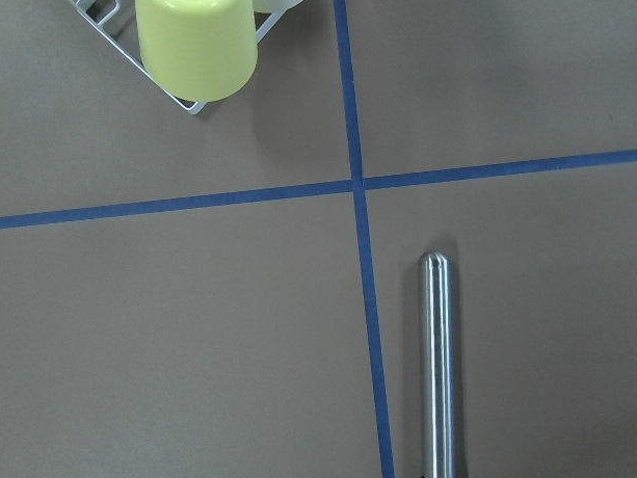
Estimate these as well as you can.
Need depth of the metal rod at column 435, row 364 from the camera. Report lengths in inches. Leave out the unit.
14.6

the point at column 285, row 206 further than 6.5 inches from cam
Return a boolean.
true

Let me know whether the point at column 146, row 185 is farther from the camera than 10 inches. Return a boolean.
true

How far does the point at column 254, row 439 lie from the point of view of this shot? Report lengths in inches. Leave out the unit.
15.5

Tell me the distance between the camera and the point at column 287, row 265. Report lengths in inches. Leave out the unit.
15.5

For this image, determine the depth of the point at column 609, row 38. Report lengths in inches. Leave out the unit.
15.3

What's the depth to the point at column 390, row 319? Report lengths in inches. Leave out the unit.
15.4

